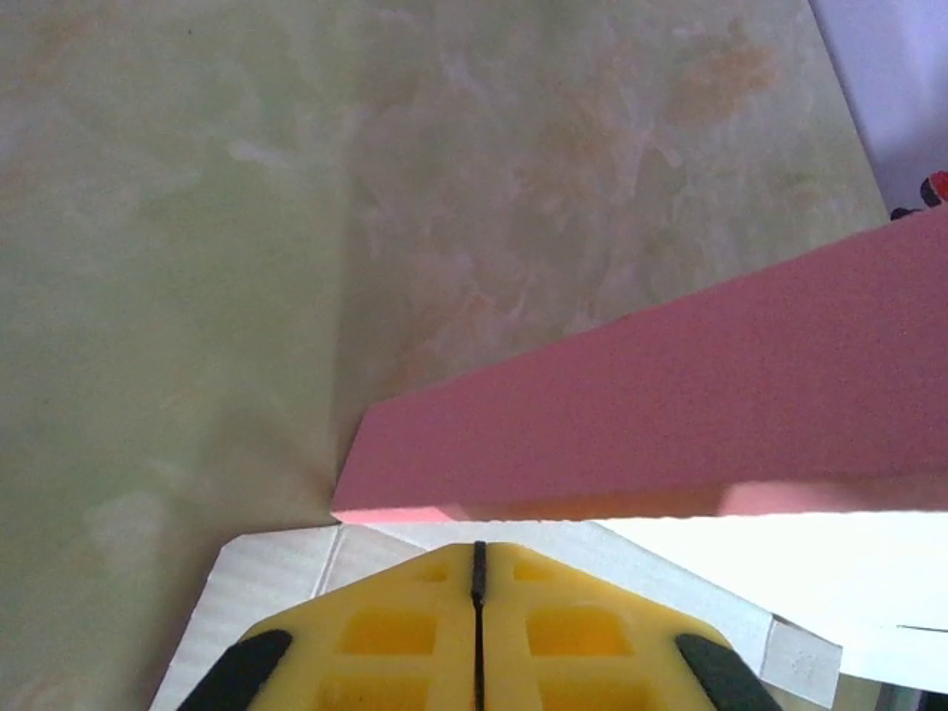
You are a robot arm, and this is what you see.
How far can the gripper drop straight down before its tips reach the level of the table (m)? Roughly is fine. 0.06
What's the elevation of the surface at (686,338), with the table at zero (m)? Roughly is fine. 0.09
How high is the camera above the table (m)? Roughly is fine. 0.13
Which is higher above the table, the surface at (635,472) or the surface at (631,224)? surface at (635,472)
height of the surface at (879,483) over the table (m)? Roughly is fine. 0.11
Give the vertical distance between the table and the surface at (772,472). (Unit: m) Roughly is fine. 0.11
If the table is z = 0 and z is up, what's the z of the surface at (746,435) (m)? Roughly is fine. 0.10
